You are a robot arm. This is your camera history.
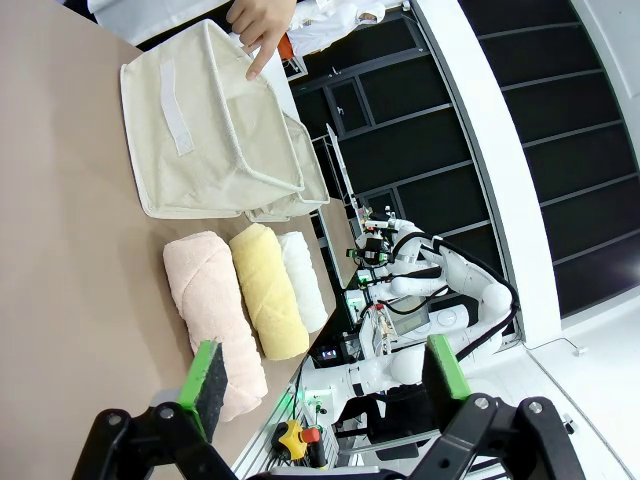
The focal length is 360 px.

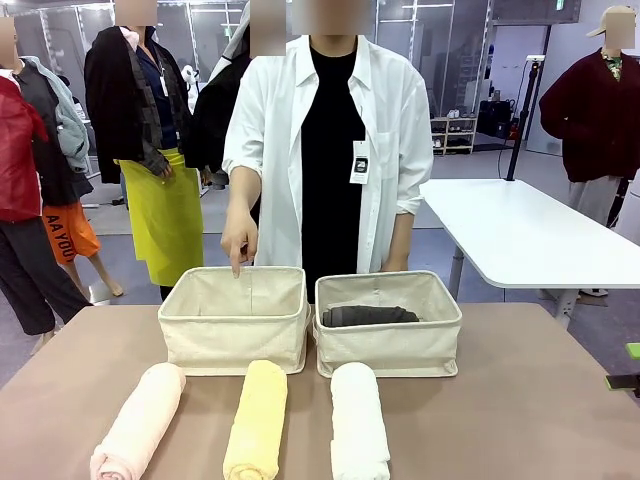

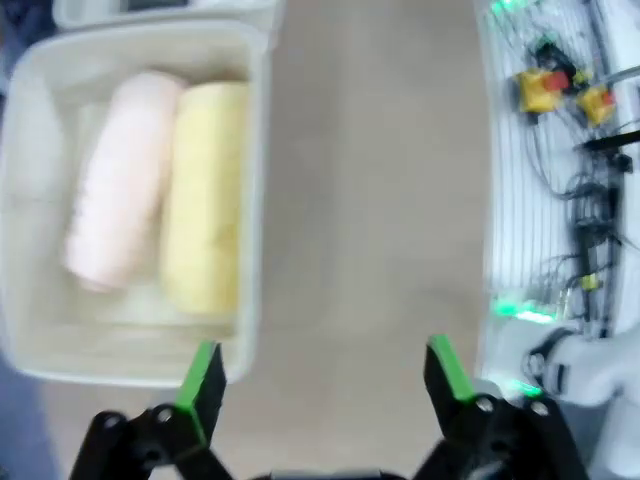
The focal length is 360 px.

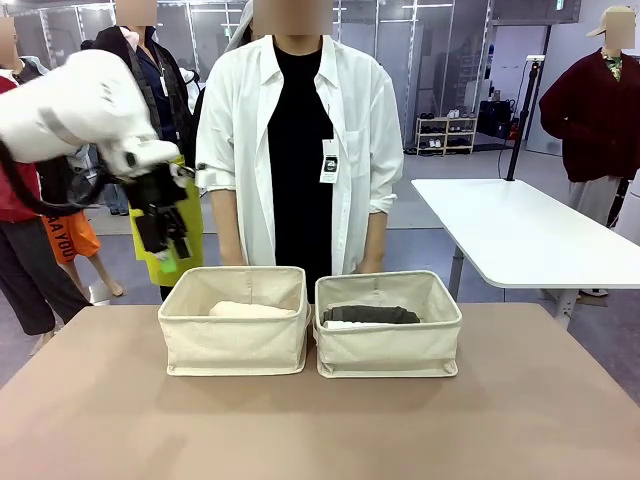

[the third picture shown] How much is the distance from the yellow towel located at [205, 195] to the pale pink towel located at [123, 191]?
around 79 millimetres
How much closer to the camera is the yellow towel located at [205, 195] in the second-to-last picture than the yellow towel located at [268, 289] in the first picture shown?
256 millimetres
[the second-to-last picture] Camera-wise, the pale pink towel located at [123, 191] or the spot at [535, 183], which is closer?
the pale pink towel located at [123, 191]
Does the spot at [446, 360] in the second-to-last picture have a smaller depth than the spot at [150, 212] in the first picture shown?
yes
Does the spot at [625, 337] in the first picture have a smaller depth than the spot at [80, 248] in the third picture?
no
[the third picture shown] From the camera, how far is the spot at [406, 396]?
around 445 millimetres
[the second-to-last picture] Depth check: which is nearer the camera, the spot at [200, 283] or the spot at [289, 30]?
the spot at [200, 283]
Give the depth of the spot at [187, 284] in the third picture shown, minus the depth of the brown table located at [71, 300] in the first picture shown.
58 millimetres
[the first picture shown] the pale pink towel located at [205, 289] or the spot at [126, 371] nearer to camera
the spot at [126, 371]
